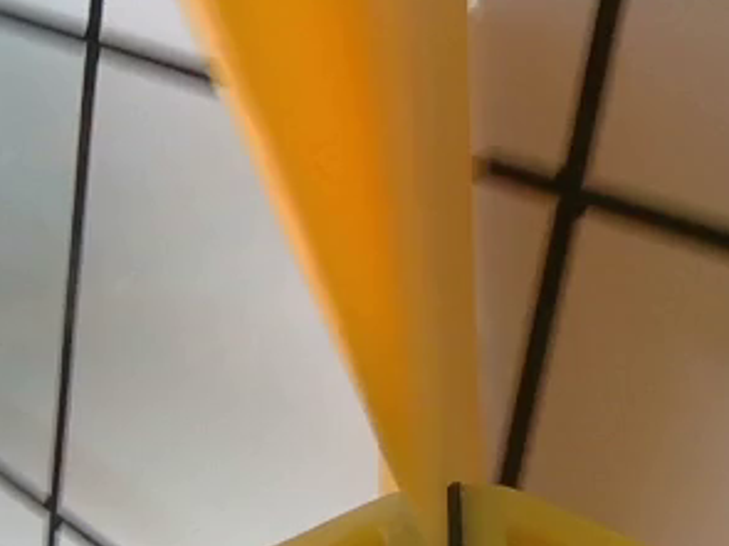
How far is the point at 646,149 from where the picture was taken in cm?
12.0

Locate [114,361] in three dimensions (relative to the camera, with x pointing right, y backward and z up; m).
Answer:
(-0.048, -0.194, -0.017)

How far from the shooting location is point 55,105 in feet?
0.628

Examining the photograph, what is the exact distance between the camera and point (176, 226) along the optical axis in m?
0.176

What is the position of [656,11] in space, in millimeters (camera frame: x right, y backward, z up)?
(36, -116, 32)

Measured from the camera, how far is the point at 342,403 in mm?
159

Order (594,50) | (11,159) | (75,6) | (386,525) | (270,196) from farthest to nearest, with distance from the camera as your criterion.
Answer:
(11,159), (75,6), (270,196), (594,50), (386,525)

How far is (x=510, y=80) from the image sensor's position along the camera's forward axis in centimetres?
12.9

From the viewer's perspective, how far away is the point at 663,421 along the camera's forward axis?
126 mm

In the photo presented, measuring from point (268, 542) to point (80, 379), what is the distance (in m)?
0.054

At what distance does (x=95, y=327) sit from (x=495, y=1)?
4.26 inches

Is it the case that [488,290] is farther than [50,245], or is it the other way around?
[50,245]

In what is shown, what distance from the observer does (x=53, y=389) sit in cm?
20.8

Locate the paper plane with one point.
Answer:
[342, 151]

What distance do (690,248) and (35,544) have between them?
16.4cm

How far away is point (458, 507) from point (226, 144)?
0.095 m

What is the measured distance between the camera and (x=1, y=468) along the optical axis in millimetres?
226
